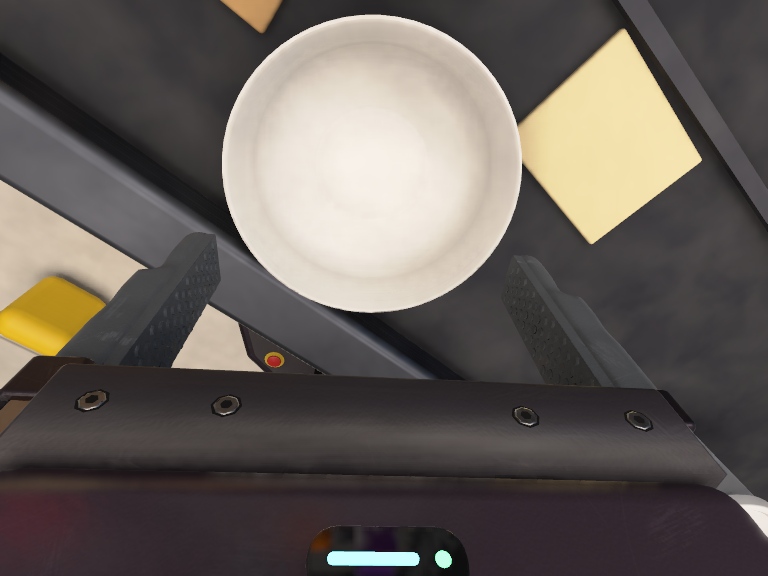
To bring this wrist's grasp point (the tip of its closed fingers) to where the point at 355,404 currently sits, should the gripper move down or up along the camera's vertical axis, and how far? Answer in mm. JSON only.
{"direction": "down", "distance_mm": 28}

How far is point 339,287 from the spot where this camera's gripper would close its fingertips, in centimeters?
9.6

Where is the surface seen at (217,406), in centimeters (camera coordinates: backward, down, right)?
(-6.8, 1.9, -2.7)

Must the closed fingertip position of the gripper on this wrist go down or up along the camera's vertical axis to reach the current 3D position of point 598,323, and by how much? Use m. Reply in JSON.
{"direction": "down", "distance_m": 0.019}

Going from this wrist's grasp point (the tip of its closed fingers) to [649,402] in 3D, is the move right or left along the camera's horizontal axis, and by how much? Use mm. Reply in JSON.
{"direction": "right", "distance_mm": 57}

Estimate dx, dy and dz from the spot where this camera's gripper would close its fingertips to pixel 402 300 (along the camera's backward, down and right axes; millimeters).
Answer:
(-90, 16, 18)

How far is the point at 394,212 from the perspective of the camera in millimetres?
266

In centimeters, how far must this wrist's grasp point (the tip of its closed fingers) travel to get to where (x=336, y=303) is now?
8.9

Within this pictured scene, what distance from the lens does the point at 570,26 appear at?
22.4 cm

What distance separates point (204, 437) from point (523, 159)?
24.3 centimetres

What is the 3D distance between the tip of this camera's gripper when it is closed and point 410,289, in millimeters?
97

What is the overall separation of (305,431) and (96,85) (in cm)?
25.4

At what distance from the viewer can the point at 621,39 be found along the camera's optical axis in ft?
0.73

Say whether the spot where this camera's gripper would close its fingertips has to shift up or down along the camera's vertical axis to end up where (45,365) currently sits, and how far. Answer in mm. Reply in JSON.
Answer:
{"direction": "down", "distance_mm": 24}

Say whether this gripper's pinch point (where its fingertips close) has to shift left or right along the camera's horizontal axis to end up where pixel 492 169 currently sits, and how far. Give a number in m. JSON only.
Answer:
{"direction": "right", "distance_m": 0.066}

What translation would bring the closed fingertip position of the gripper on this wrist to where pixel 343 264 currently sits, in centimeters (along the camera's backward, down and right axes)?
(-10.4, -0.7, -1.9)

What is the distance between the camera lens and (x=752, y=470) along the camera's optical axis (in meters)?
0.44

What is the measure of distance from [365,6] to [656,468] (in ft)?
0.77

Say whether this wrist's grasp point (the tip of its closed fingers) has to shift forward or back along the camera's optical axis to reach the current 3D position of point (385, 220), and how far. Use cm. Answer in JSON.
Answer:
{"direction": "forward", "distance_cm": 10.5}

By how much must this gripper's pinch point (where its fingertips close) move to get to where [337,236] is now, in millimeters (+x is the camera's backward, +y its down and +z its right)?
(-103, -25, -23)
